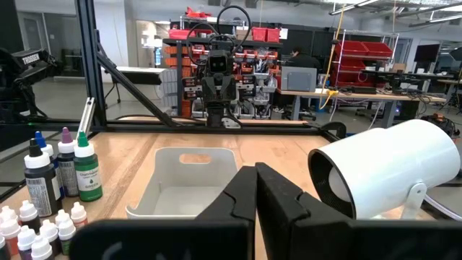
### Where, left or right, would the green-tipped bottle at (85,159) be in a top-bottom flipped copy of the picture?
left

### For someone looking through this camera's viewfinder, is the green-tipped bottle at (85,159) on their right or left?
left

